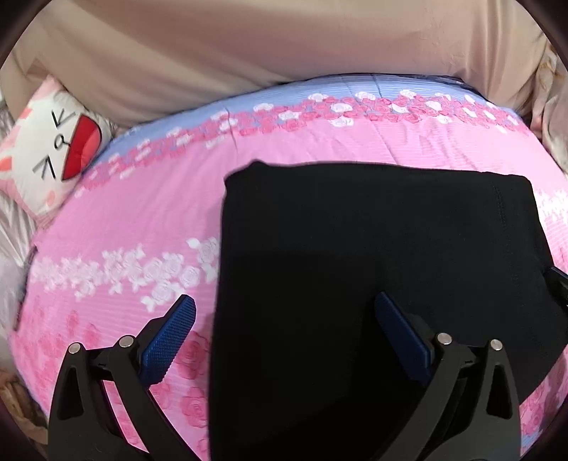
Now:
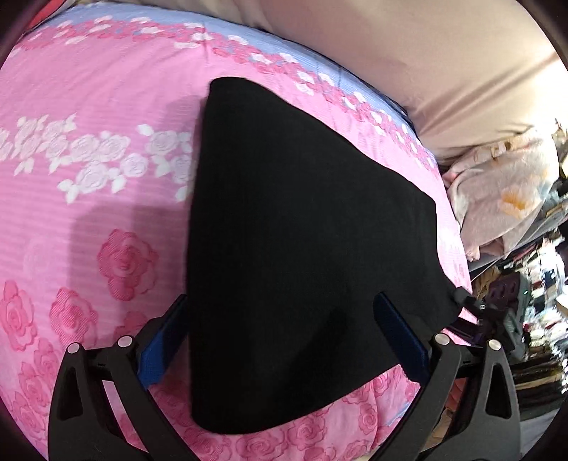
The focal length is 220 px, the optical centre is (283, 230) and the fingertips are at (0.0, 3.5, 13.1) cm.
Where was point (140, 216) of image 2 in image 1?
[199, 318]
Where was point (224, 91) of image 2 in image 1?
[234, 188]
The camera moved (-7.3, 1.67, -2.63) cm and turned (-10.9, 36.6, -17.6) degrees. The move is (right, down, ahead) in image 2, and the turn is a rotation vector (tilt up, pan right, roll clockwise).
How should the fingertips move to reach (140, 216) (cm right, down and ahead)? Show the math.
Match in image 1: (199, 318)
Lens distortion: noticeable, but triangulation still works here
Without the rotation = (199, 318) rotated by (10.9, -36.6, 17.6) degrees = (-85, 239)
Parallax in x = -85 - 140 = -225 px
Pixels from centre = -85 - 283 = -368 px
Depth = (focal length * move right - pixels from centre * move ahead) / parallax = (220 * (-7.3) - (-368) * (-2.63)) / (-225) = (-1606 - 967.84) / (-225) = -2573.84 / (-225) = 11.4 cm
Right of the camera ~ -8.7 cm
Down from the camera ~ -0.9 cm
Offset = (right, down, depth) - fingertips = (-8.7, -0.9, 11.4) - (0.0, 3.5, 13.1) = (-8.7, -4.4, -1.7) cm
Between the fingers? no
